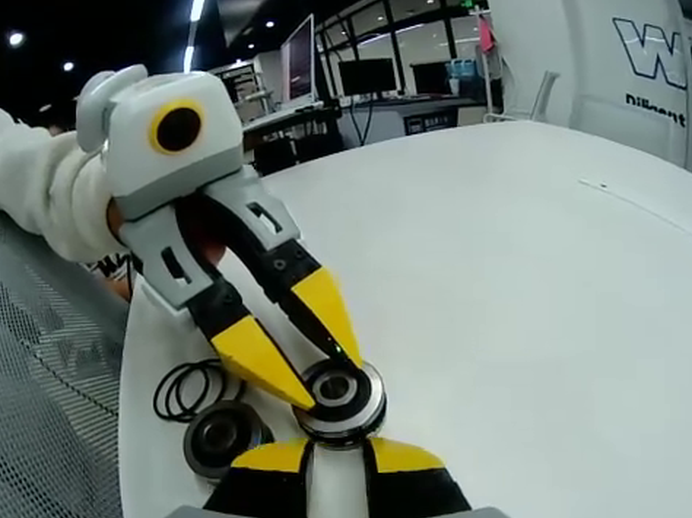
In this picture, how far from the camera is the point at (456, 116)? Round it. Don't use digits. two hundred nine centimetres
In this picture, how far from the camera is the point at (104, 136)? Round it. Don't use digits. eleven centimetres
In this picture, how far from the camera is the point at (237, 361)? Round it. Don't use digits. eleven centimetres
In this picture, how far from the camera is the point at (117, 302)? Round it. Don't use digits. twenty-six centimetres
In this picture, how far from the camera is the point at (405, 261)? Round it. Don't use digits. twenty-four centimetres
